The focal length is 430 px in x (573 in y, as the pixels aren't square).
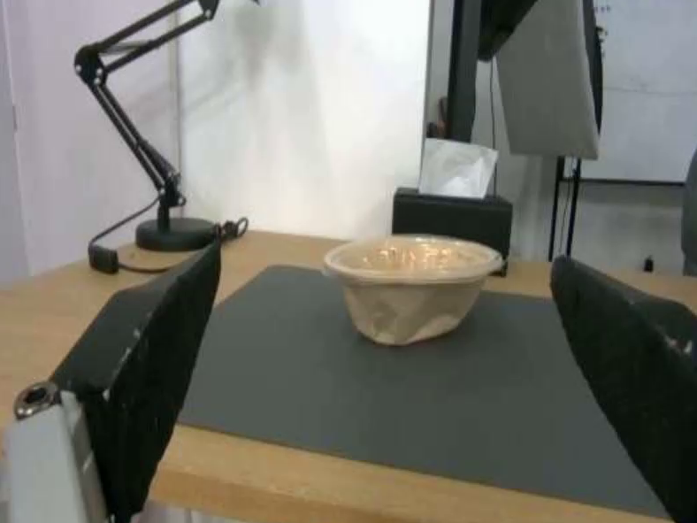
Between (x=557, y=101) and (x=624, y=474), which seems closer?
(x=624, y=474)

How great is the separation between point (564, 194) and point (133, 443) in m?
3.000

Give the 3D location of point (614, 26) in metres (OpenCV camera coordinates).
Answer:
(1.493, -0.991, 2.399)

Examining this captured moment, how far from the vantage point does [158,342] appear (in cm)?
9.3

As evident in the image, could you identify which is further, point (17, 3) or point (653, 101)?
point (653, 101)

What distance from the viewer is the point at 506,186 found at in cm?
293.0

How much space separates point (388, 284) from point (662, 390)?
1.078 ft

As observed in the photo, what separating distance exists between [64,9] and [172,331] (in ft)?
3.603

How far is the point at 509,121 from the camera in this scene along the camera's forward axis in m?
2.067

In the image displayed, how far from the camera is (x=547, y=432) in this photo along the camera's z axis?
0.342m

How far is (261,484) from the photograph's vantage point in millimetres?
284

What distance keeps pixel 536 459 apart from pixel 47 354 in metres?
0.447

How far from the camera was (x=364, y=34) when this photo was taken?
858 millimetres

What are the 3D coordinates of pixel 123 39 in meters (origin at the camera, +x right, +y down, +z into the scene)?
(-0.397, -0.294, 0.762)

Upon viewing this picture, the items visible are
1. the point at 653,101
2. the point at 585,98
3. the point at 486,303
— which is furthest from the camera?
the point at 653,101

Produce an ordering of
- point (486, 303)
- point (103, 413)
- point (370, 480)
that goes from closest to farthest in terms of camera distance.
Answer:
point (103, 413), point (370, 480), point (486, 303)

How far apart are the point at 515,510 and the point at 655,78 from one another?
9.241ft

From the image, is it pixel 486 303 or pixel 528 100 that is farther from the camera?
pixel 528 100

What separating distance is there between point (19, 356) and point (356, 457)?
0.341 meters

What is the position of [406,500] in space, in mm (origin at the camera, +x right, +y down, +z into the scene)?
(38, 117, 277)

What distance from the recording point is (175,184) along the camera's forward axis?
0.797 metres

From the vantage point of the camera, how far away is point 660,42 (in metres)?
2.356

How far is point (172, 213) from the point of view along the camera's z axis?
0.971m
